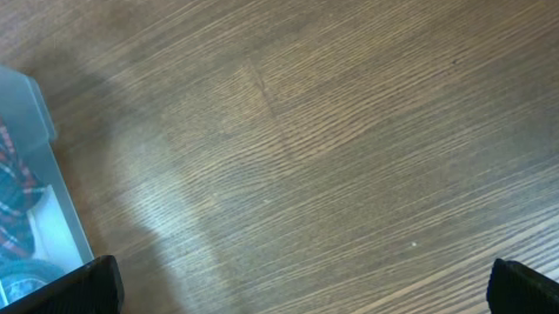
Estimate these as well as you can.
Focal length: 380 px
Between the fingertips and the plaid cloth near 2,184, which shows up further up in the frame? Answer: The plaid cloth near 2,184.
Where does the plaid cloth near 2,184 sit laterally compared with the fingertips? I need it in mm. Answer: Left by 229 millimeters.
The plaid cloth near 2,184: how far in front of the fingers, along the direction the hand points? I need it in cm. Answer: Approx. 16.4 centimeters.
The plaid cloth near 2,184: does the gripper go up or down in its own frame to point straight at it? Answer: Down.
